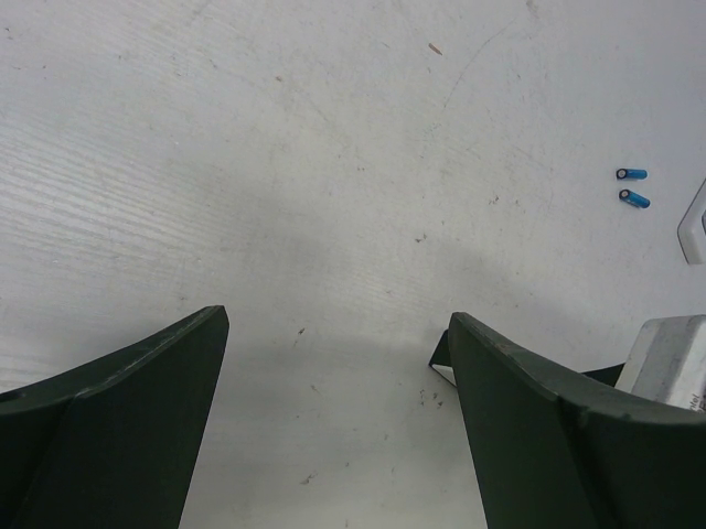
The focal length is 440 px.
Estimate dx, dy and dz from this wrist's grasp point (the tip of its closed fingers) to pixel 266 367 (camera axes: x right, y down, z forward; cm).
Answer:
(-3.8, 3.2, 7.0)

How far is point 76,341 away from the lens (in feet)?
0.574

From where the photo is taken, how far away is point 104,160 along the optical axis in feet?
0.597

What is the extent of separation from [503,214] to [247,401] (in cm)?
22.5

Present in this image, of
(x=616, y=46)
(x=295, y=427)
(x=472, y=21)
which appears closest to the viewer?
(x=295, y=427)

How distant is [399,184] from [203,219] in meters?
0.123

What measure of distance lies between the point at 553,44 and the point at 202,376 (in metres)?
0.392

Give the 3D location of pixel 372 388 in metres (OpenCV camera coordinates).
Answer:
(0.013, 0.070, 0.254)

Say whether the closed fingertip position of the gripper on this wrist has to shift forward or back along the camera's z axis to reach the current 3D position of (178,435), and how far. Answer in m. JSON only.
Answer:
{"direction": "back", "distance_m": 0.039}

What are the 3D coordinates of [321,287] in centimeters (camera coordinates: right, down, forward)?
(-1.6, 1.0, 23.8)

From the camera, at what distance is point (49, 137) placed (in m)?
0.171

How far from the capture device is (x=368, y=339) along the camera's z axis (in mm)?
254

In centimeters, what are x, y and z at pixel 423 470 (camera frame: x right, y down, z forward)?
(4.6, 12.7, 27.4)

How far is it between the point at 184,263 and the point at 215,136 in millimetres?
63

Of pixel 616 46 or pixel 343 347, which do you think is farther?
pixel 616 46

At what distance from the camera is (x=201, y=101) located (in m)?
0.204

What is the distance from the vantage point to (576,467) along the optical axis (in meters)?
0.064

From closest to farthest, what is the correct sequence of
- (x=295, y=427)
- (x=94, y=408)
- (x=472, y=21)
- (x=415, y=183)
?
(x=94, y=408) → (x=295, y=427) → (x=415, y=183) → (x=472, y=21)

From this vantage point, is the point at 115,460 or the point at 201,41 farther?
the point at 201,41

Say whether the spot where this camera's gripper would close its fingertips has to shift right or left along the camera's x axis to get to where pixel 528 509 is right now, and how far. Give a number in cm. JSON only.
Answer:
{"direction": "right", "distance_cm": 3.9}

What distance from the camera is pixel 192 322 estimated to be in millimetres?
126

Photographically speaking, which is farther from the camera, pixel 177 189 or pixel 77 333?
pixel 177 189

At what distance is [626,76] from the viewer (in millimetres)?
436

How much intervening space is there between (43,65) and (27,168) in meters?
0.042

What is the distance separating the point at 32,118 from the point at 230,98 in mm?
83

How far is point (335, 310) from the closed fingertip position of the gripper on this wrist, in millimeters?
93

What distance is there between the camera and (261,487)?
0.216 metres
